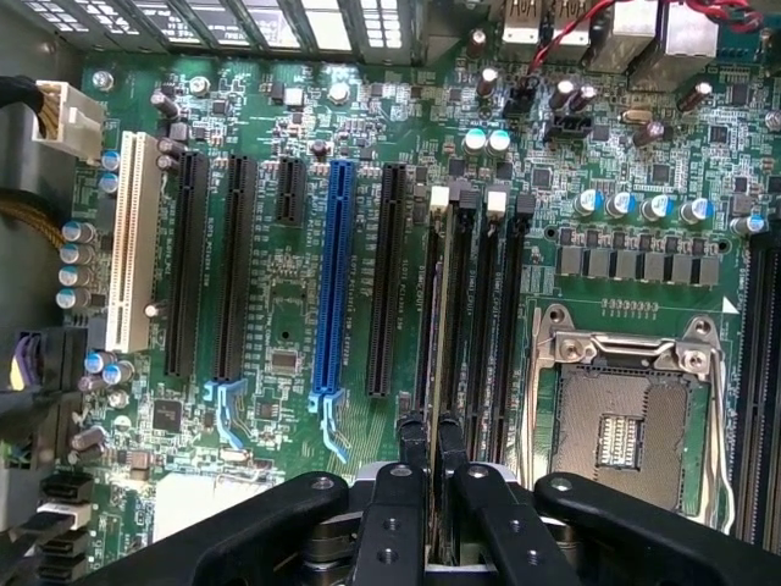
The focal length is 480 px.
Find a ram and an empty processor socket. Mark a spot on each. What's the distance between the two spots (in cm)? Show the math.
Ram: pixel (437, 304), depth: about 18.9 cm
Empty processor socket: pixel (627, 427), depth: about 18.6 cm
Difference across the image: about 8.8 cm
Depth difference = 18.9 - 18.6 = 0.3 cm
Straight-line distance = sqrt(difference across the image^2 + depth difference^2) = sqrt(8.8^2 + 0.3^2) = 8.8 cm
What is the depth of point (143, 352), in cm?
20.0
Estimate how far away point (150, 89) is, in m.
0.199
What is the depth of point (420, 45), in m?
0.181
